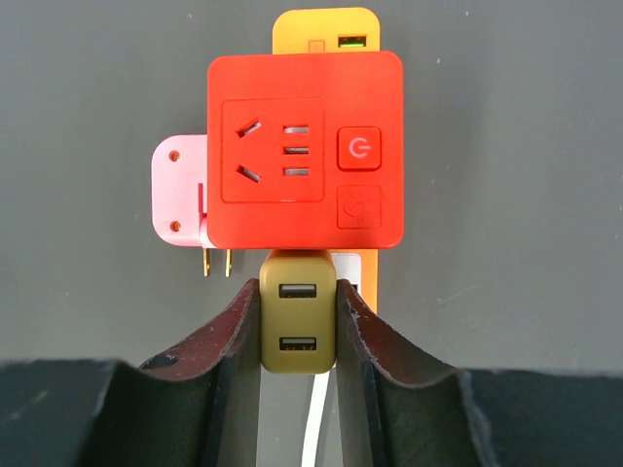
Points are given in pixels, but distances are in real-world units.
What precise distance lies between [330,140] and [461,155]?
107 mm

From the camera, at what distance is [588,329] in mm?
190

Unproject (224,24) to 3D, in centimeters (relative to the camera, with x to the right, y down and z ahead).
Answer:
(-4.5, -10.8, 19.3)

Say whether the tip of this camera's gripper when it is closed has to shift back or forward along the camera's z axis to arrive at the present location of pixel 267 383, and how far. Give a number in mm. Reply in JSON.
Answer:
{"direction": "forward", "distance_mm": 55}

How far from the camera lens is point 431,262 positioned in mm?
194

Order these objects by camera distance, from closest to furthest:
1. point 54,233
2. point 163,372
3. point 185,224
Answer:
point 163,372 < point 185,224 < point 54,233

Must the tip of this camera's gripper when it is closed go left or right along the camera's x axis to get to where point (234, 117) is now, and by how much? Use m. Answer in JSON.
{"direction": "left", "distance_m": 0.019}

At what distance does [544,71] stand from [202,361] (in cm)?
20.4

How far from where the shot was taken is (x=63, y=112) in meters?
0.20

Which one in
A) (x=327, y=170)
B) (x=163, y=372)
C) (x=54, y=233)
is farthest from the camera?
(x=54, y=233)

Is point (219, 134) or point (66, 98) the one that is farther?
point (66, 98)

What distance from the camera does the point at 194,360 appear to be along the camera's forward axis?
0.248ft

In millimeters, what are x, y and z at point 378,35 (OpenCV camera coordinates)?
(28, -84, 158)

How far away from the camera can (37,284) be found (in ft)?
0.69

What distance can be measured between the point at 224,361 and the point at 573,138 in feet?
0.65

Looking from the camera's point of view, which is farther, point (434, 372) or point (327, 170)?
point (327, 170)

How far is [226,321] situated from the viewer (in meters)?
0.10

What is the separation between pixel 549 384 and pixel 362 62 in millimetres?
99

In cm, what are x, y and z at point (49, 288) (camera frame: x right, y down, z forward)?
(-14.5, 2.9, 20.8)

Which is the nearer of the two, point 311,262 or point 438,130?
point 311,262

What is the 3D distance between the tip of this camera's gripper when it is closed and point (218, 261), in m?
0.07

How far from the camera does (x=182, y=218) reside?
18.5 centimetres

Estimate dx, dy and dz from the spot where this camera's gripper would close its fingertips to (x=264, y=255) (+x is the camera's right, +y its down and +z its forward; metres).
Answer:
(-0.021, -0.010, 0.050)

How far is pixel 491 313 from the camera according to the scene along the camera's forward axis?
0.19 m

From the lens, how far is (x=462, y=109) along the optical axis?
188mm

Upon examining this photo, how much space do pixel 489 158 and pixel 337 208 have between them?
116mm
